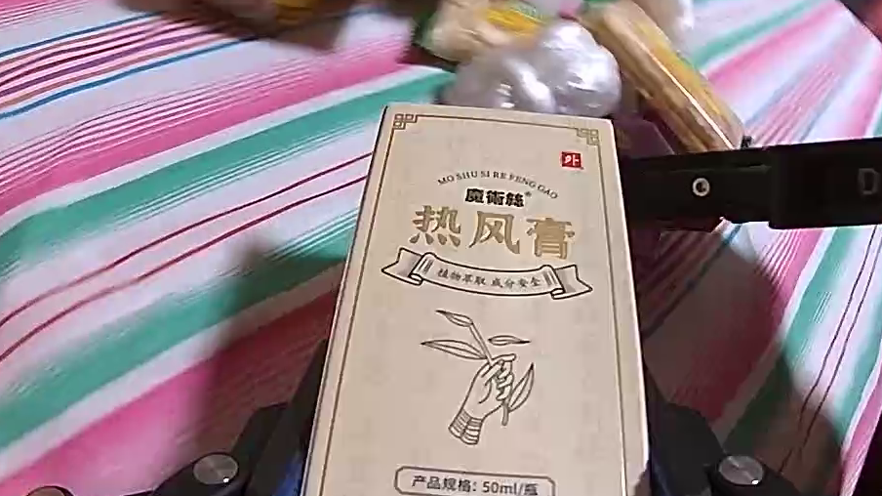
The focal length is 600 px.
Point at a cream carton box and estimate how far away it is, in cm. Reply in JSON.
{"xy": [480, 416], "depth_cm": 8.5}
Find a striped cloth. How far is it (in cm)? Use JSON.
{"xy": [30, 227], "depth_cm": 13.9}
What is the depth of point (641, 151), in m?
0.26
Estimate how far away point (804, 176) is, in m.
0.13
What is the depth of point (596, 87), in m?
0.24
